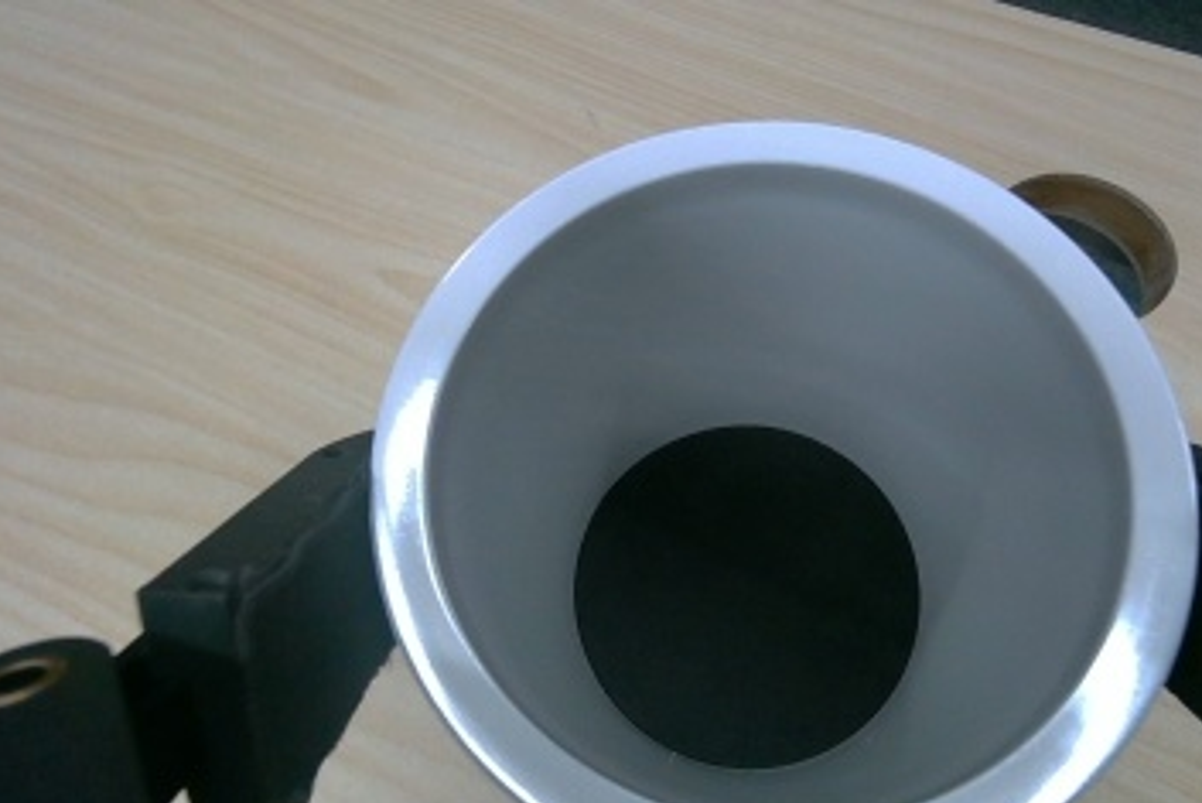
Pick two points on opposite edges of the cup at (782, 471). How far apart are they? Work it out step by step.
True size: about 7.8 cm
Endpoints: (373, 471), (1190, 471)
Apparent size = 1190 - 373 = 817 px
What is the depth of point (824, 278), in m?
0.096
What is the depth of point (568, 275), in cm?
8.8
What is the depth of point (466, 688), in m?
0.066
